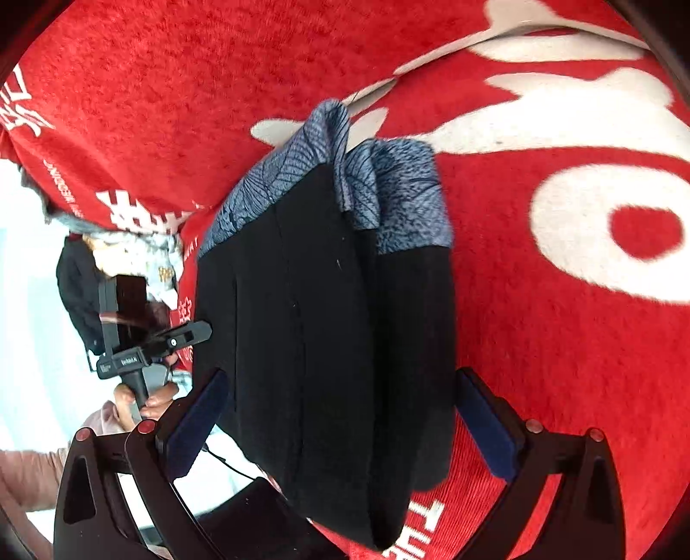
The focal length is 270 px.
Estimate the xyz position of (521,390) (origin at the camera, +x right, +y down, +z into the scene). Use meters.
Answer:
(0.088, 0.047, 0.102)

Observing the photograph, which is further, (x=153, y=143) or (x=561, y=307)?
(x=153, y=143)

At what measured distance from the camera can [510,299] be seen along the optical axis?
10.8 centimetres

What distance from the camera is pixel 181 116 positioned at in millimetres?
152

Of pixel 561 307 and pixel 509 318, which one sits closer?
pixel 561 307

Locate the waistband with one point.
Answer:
[345, 182]

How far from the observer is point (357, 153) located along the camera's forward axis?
0.345 feet

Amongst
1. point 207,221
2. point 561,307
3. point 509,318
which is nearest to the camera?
point 561,307

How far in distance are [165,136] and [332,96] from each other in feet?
0.531

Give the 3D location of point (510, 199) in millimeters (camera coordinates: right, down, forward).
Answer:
(84, -47, 105)

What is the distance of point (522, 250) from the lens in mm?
103

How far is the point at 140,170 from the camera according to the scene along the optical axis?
24.4 centimetres

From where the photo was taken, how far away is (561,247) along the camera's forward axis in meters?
0.089

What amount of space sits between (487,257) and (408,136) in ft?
0.306

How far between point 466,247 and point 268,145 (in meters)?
0.191

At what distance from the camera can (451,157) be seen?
0.127 meters

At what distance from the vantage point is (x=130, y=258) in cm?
66.4

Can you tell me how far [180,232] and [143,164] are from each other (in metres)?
0.514

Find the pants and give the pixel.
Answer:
[327,336]
